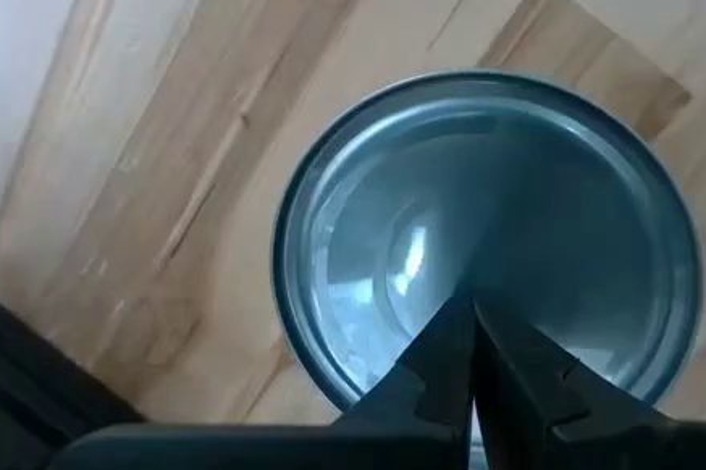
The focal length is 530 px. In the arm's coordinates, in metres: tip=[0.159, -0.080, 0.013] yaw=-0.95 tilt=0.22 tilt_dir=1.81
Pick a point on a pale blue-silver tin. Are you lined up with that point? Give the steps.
Pale blue-silver tin: pixel (441, 226)
Going straight down, the gripper lands at: (490, 273)
Offset right in the picture ≈ -0.011 m
Offset up in the picture ≈ 0.015 m
Picture right, in the arm's axes = (cos(yaw), sin(yaw)) = (cos(-0.95), sin(-0.95)) = (0.582, -0.813)
Picture up, in the arm's axes = (-sin(yaw), cos(yaw)) = (0.813, 0.582)
Move = offset right × picture right + offset up × picture up = -0.011 × (0.582, -0.813) + 0.015 × (0.813, 0.582) = (0.006, 0.018) m
Goal = tip + move = (0.159, -0.080) + (0.006, 0.018) = (0.165, -0.062) m
Length of the move = √(0.006² + 0.018²) = 0.019 m
Lined up (within 0.02 m)? 0.019 < 0.02, so yes
